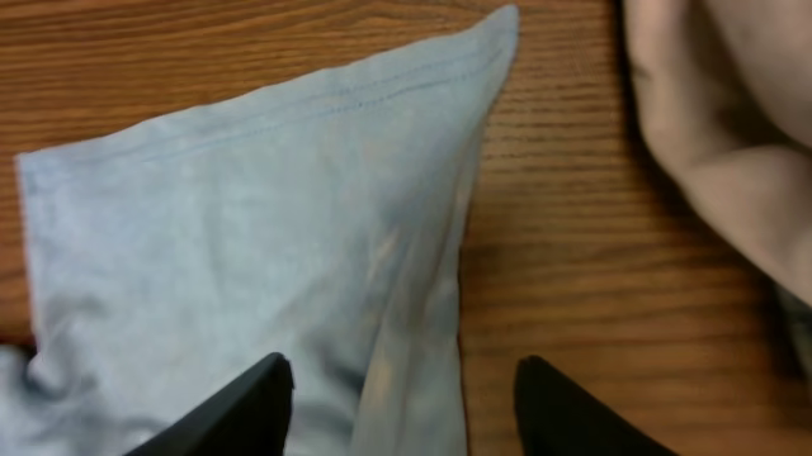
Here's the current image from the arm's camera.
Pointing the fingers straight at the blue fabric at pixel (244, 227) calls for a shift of 6 cm to the left and 1 cm up.
